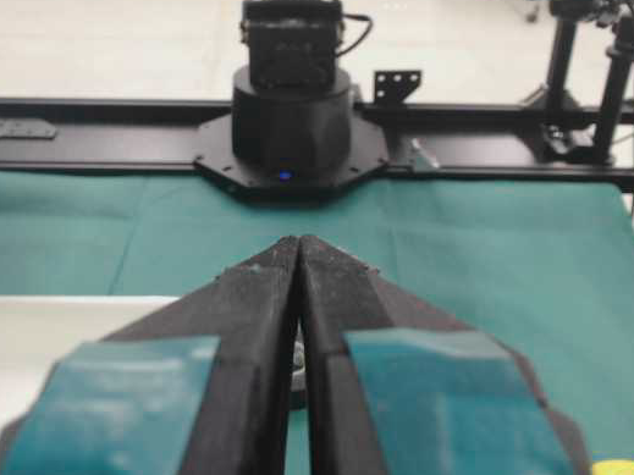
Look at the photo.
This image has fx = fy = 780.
Seen from the camera, of the spot at (584, 121) and the spot at (5, 186) the further one is the spot at (584, 121).
The spot at (92, 3) and the spot at (5, 186) are 333.0 centimeters apart.
The z-distance from the camera to the spot at (92, 3) is 381.9 centimeters.
